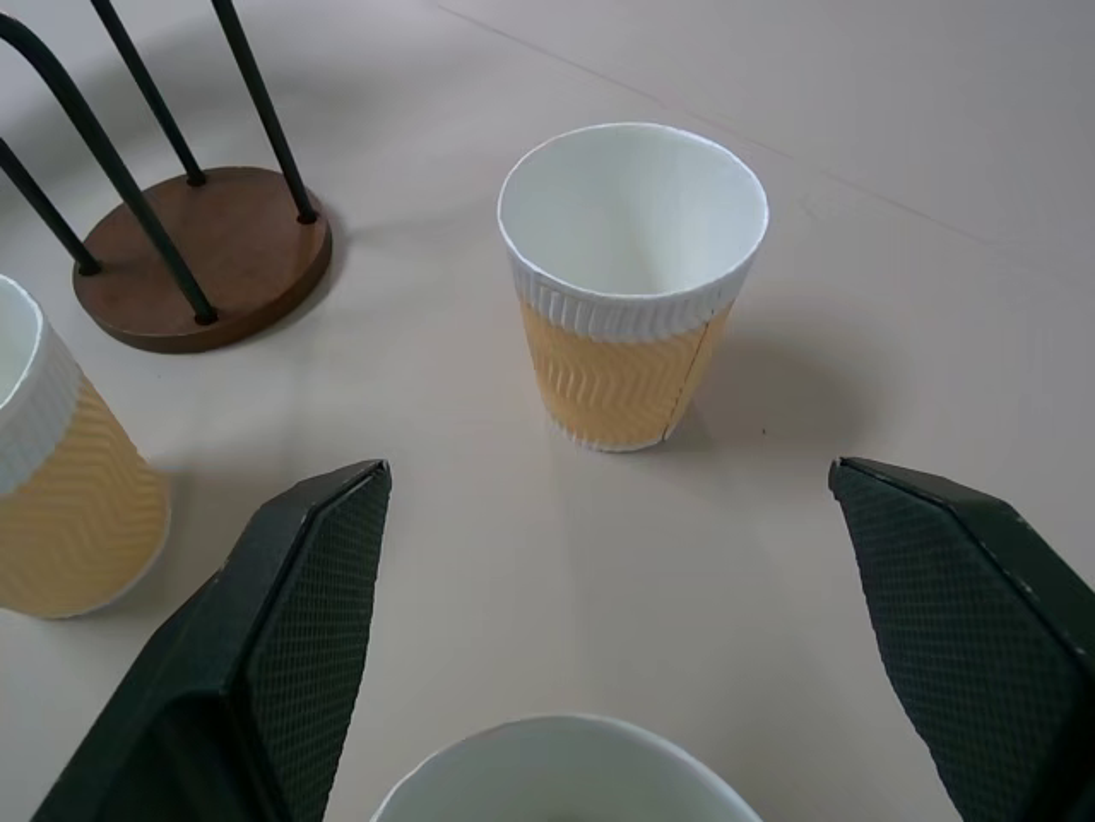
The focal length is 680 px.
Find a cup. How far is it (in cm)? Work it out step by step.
Pixel: (633, 223)
Opposite edges: (548, 409), (668, 127)
Size in pixels = sqrt((668 - 548)^2 + (409 - 127)^2) = 306 px
Actual size: about 9.5 cm
Depth = focal length * actual size / size in pixels = 680 * 9.5 / 306 = 21.1 cm
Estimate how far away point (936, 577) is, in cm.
7.6
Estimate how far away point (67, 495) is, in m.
0.174
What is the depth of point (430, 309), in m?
0.270
